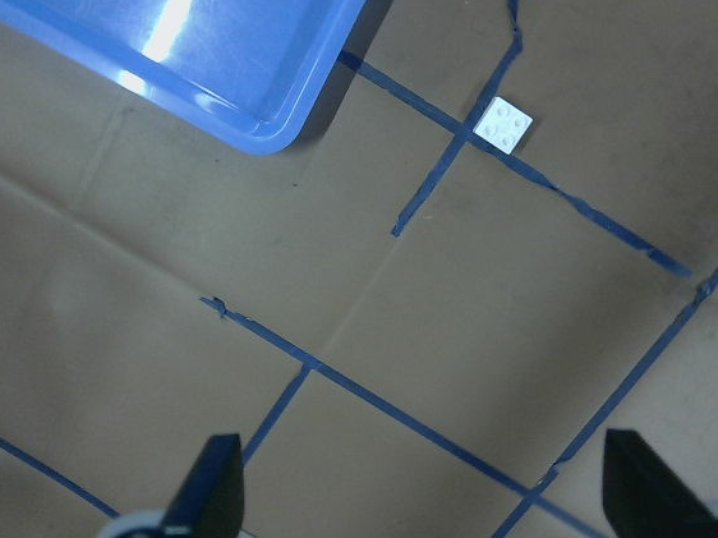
[INFO] lateral and vertical fingertip move to the blue tray at <221, 21>: left: 0.135 m, then up: 0.195 m
[INFO] the blue tray at <221, 21> forward separation from the jaw tips along the approach axis: 0.325 m
